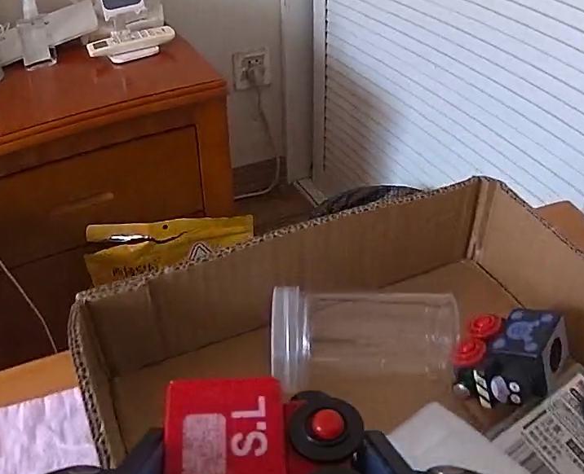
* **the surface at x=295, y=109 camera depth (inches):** 53.5
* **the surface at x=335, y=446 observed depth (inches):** 5.0
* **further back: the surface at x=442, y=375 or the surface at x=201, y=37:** surface at x=201, y=37
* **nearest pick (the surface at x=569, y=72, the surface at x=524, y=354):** surface at x=524, y=354
